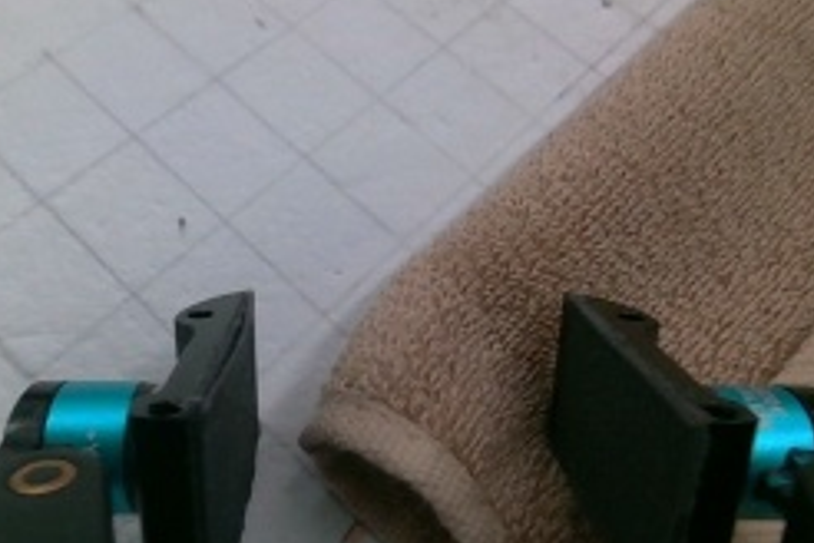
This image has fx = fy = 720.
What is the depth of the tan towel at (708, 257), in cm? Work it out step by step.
True span ~ 5.0 cm
Edges: (545, 147), (813, 329)
Apparent span = sqrt((813 - 545)**2 + (329 - 147)**2) = 324 px
Depth = focal length * true span / apparent span = 720 * 5.0 / 324 = 11.1 cm
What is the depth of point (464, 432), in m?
0.090
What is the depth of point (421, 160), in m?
0.132
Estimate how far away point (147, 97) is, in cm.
13.1
